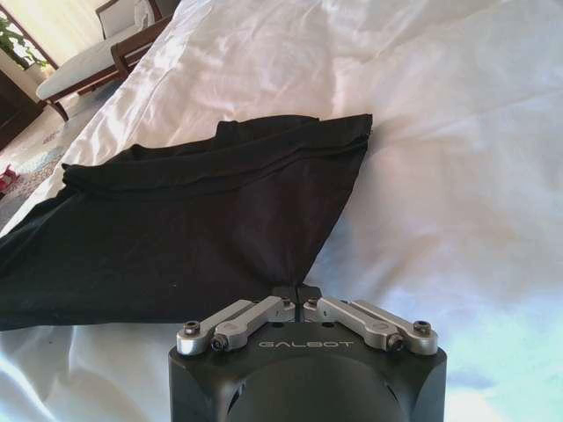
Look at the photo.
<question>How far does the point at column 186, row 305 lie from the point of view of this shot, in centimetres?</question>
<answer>Roughly 28.7 cm</answer>
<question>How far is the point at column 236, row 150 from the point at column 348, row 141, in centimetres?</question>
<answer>Roughly 12.5 cm</answer>
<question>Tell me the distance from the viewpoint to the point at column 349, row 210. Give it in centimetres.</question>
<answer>Roughly 31.4 cm</answer>
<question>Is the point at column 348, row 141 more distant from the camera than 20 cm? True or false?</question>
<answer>True</answer>
